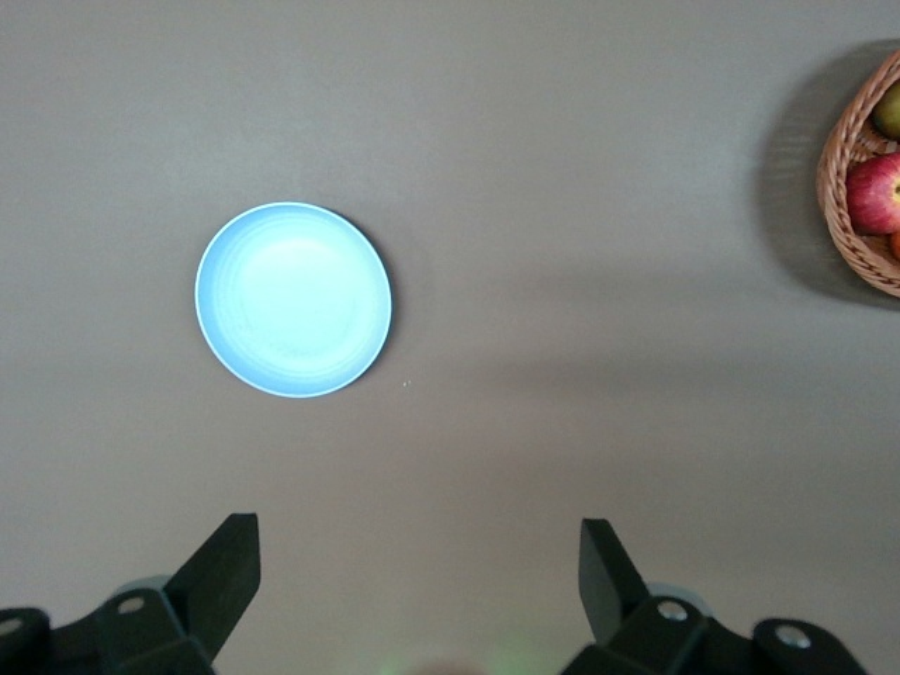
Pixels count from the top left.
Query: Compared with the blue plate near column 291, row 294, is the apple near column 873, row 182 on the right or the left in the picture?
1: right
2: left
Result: 1: right
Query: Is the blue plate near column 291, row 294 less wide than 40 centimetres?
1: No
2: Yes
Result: 2: Yes
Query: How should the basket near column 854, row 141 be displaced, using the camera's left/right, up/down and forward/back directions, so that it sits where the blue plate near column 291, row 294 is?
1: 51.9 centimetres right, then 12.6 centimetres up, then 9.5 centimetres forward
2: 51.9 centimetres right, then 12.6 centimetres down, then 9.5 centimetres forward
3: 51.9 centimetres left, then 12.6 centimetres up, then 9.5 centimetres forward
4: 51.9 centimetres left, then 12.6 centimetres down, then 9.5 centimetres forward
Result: 4: 51.9 centimetres left, then 12.6 centimetres down, then 9.5 centimetres forward
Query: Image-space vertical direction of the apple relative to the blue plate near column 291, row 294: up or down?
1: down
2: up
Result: 2: up
